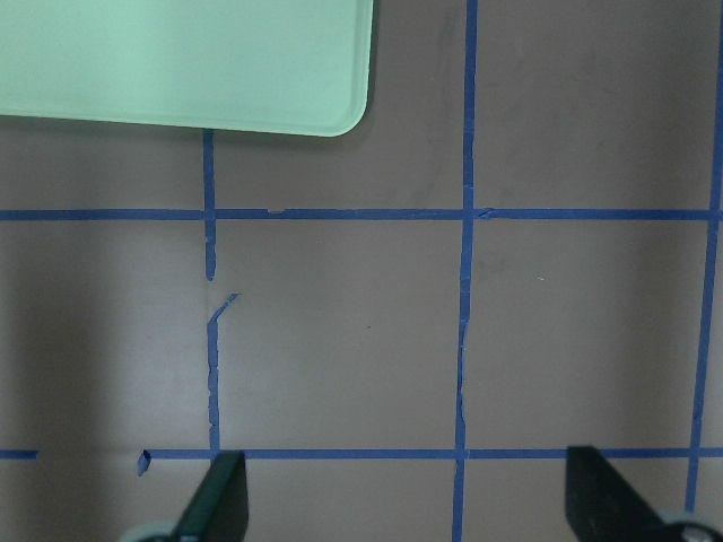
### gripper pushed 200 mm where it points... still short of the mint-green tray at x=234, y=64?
Yes.

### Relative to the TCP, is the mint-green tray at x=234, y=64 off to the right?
No.

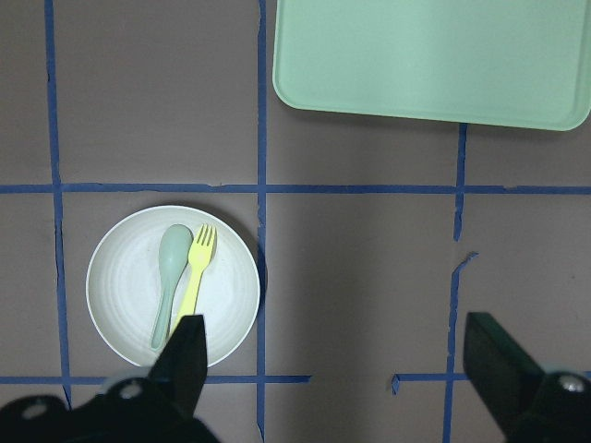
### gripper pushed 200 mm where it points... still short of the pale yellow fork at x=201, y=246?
Yes.

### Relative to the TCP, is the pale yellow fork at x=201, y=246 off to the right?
No.

